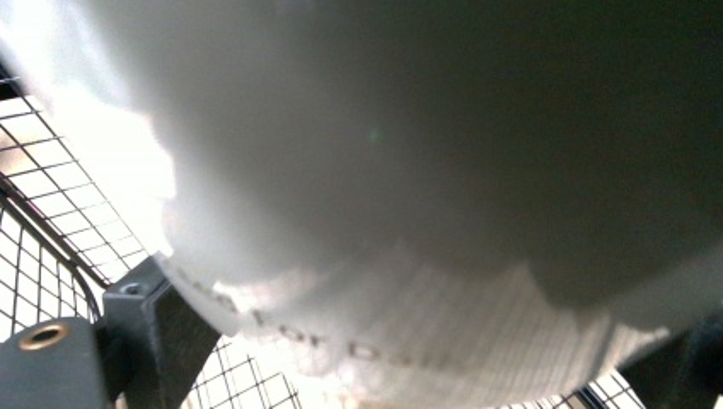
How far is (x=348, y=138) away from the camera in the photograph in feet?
0.140

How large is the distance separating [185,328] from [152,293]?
1.2cm

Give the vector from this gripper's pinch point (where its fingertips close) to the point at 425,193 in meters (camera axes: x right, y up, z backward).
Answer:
(-0.001, 0.008, 0.068)

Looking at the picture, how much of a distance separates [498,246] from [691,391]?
0.175ft

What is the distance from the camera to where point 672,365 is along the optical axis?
6.6cm

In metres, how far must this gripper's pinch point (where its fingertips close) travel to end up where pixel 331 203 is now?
0.067

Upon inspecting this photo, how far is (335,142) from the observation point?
0.142 ft

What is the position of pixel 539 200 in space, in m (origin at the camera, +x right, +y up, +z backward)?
(0.021, 0.000, -0.044)

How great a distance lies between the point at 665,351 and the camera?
0.219 ft

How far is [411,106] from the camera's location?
0.040m

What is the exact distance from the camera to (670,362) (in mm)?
66

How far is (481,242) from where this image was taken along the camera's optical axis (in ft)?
0.153

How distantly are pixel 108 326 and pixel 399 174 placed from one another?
0.203ft

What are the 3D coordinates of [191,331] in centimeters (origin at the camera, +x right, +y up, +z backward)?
(-3.6, -2.7, -7.8)

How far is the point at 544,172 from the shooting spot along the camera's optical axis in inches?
1.68

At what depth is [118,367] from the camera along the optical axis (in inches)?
2.58

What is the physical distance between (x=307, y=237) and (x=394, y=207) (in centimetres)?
1.3

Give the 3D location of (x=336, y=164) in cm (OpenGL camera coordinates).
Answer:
(-0.3, 0.5, -4.4)

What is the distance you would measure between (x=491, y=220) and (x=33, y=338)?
76 millimetres

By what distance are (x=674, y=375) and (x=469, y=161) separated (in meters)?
0.061
